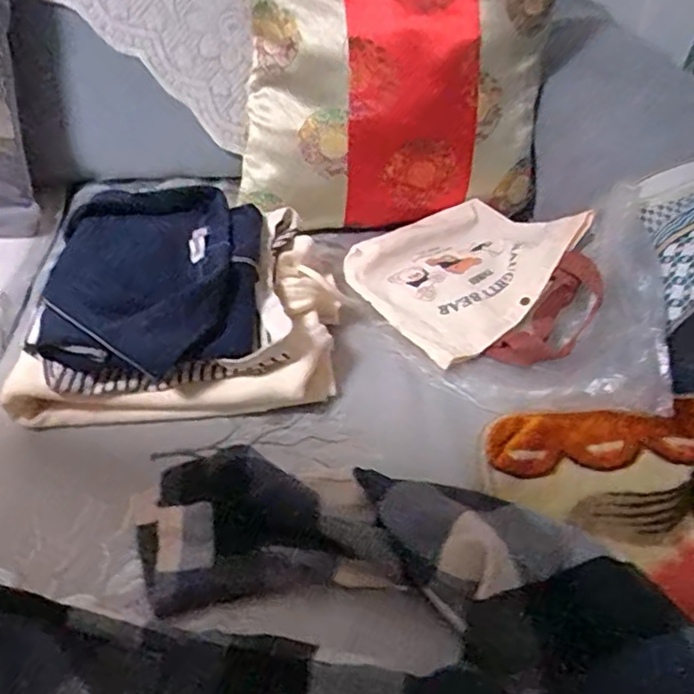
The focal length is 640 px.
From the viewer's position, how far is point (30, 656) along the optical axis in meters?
0.452

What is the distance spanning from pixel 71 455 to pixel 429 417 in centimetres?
35.2

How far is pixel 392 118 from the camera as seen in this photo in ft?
2.823

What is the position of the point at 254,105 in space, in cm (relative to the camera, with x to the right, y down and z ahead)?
(-12.7, -33.2, 88.3)

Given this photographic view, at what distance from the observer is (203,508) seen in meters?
0.549

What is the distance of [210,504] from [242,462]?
0.148ft

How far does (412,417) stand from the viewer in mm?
657

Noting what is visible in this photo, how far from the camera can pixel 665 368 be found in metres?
0.583

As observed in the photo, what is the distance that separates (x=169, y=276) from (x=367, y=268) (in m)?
0.278

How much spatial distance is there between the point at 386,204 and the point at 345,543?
573mm

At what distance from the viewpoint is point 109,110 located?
960 millimetres

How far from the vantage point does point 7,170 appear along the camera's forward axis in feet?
2.882

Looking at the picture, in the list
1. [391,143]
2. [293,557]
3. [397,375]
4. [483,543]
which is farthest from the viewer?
[391,143]

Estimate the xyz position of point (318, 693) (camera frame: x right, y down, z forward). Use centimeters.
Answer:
(-2.0, 23.4, 43.4)

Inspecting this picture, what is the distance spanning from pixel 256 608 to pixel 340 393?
0.253 m

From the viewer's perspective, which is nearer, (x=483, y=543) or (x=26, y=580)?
(x=483, y=543)

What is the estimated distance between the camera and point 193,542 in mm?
529

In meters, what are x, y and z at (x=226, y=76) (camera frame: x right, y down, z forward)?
(-0.178, -0.398, 0.945)

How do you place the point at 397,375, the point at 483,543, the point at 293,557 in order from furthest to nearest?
the point at 397,375, the point at 293,557, the point at 483,543

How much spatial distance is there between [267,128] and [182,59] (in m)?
0.187

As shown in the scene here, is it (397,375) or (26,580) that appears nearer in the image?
(26,580)

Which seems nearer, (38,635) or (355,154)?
(38,635)

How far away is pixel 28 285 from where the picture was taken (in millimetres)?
887
